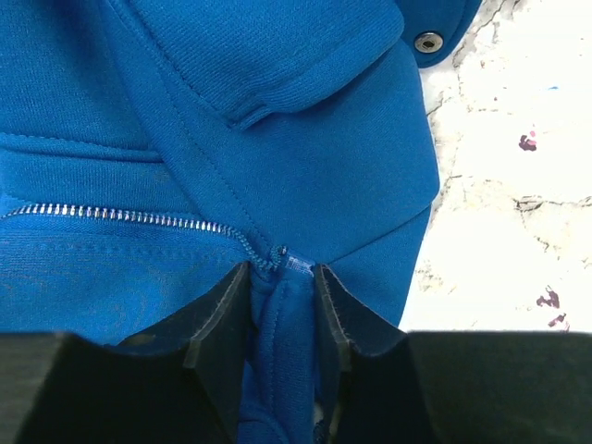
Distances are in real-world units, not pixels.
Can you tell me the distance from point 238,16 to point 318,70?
25 mm

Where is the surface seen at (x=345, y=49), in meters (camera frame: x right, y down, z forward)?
(0.013, -0.048, 0.099)

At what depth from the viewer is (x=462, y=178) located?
0.18 metres

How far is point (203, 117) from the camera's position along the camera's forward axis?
0.12 metres

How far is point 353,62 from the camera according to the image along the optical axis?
0.10 meters

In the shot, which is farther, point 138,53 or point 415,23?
point 415,23

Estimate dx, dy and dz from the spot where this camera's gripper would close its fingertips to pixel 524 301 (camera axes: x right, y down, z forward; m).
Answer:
(0.109, 0.015, 0.014)

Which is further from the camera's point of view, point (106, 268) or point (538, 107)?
point (538, 107)

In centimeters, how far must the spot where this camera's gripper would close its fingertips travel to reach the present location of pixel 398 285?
5.1

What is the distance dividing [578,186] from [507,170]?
1.31 inches

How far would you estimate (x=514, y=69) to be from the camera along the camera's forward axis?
198mm

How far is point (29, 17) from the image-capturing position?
0.11m

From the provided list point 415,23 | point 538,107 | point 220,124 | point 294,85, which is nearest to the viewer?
point 294,85

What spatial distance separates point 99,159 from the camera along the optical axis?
0.410 ft

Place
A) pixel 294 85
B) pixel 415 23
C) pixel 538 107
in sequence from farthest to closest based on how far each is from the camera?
1. pixel 538 107
2. pixel 415 23
3. pixel 294 85

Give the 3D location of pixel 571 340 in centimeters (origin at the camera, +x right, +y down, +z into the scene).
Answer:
(2.6, 1.1, 3.4)

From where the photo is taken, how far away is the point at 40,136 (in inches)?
4.59

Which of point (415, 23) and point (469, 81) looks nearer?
point (415, 23)

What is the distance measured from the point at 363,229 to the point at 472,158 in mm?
84

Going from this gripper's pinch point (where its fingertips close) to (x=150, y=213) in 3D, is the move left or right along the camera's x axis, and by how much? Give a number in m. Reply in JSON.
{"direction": "left", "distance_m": 0.050}

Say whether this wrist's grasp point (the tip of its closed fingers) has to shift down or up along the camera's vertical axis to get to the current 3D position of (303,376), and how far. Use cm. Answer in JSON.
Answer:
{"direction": "down", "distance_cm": 4.0}

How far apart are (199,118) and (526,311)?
0.16 meters

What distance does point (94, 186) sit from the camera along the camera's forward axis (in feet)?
0.41

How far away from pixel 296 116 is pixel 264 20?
3.3 centimetres

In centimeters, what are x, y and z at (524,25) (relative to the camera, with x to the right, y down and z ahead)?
(12.9, -11.6, 20.6)

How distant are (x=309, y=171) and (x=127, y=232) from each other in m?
0.07

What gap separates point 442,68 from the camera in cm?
20.4
